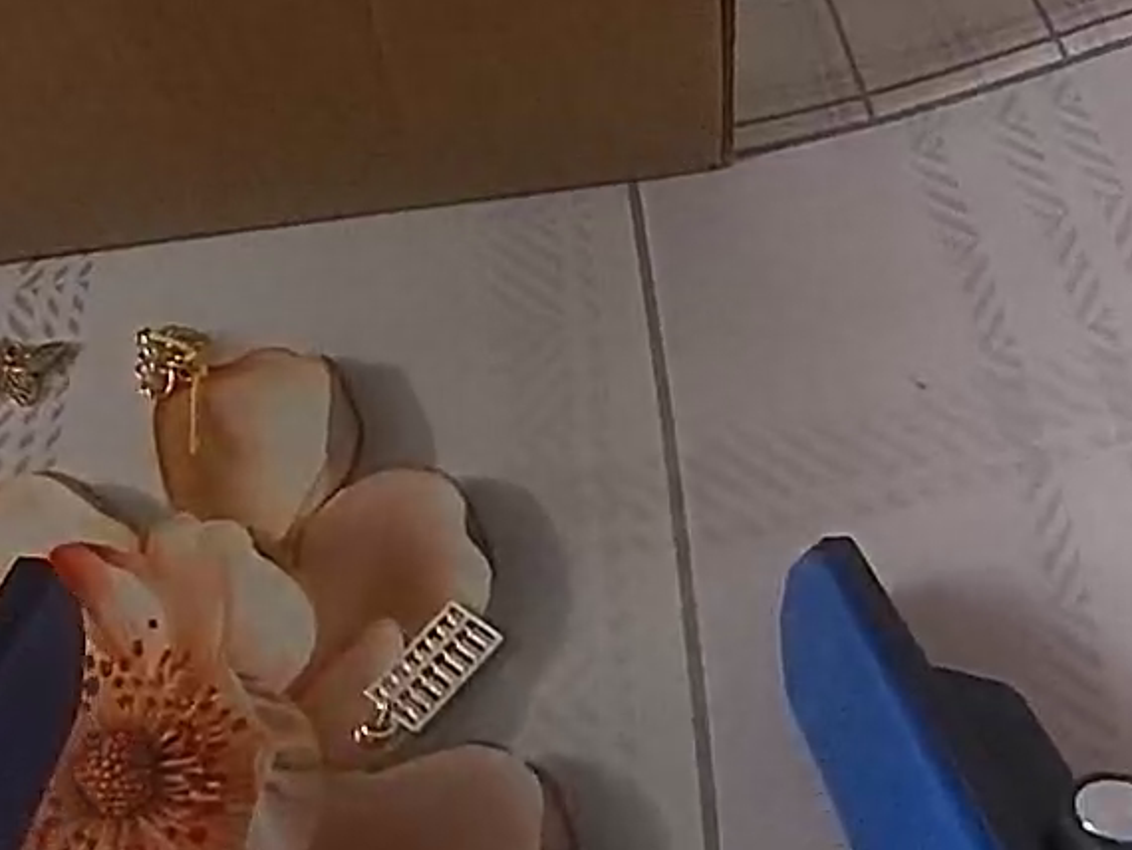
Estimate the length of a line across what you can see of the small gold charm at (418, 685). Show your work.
True span ≈ 1.9 cm
Opposite edges: (365, 745), (480, 616)
Apparent span = √((480 − 365)² + (745 − 616)²) = 173 px
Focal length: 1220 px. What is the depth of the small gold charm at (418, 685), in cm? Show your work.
Distance from the camera = focal length × true span / apparent span = 1220 × 1.9 / 173 = 13.4 cm
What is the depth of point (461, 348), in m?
0.158
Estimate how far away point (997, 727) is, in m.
0.081
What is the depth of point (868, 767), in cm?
8.9
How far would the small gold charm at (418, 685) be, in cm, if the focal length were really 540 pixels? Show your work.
Distance from the camera = focal length × true span / apparent span = 540 × 1.9 / 173 = 5.9 cm
